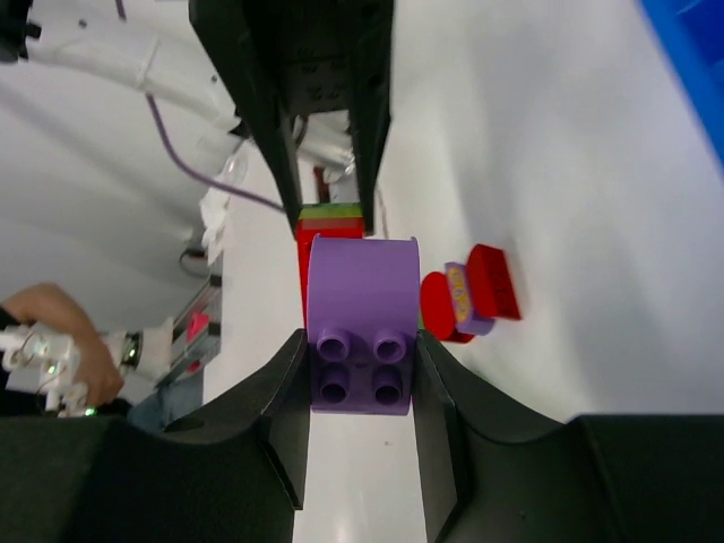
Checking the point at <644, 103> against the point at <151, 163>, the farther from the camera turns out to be the point at <151, 163>.
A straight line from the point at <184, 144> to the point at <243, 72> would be 37.7 inches long.
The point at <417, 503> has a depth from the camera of 15.7 inches.
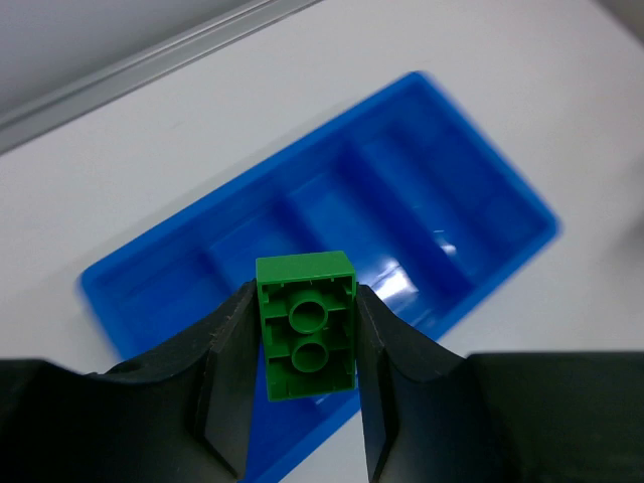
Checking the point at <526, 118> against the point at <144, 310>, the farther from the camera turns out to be the point at <526, 118>.
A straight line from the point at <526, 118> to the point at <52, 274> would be 21.5 inches long.
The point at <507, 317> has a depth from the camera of 15.7 inches.
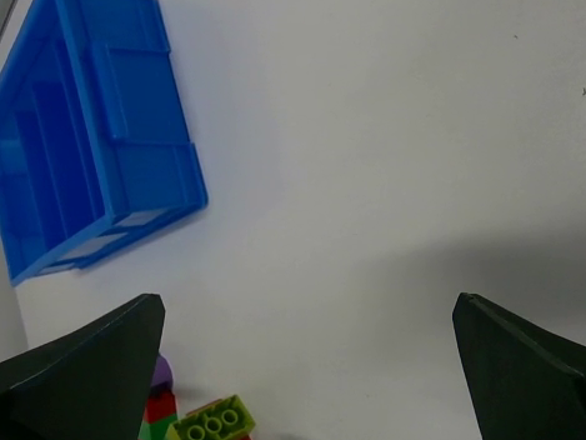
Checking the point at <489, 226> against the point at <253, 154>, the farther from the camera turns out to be the point at <253, 154>.
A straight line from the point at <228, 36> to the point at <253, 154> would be 3.5 inches long.
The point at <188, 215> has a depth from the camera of 16.9 inches.
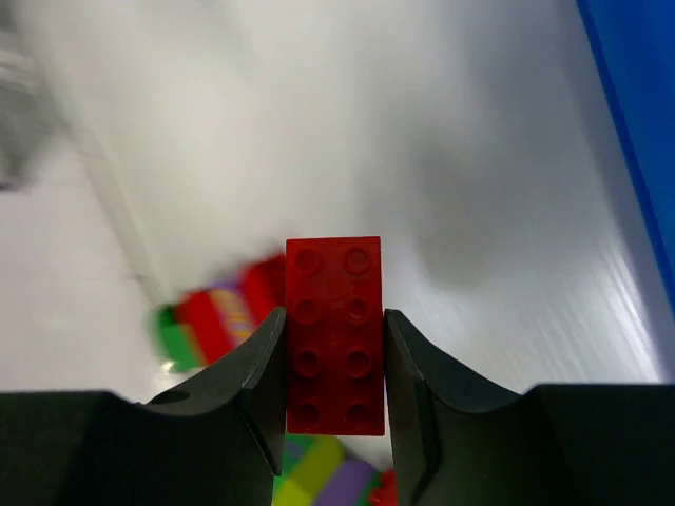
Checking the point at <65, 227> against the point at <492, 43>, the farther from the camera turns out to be the point at <65, 227>.
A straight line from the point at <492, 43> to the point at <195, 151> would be 7.9 inches long.
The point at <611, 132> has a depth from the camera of 6.6 inches.
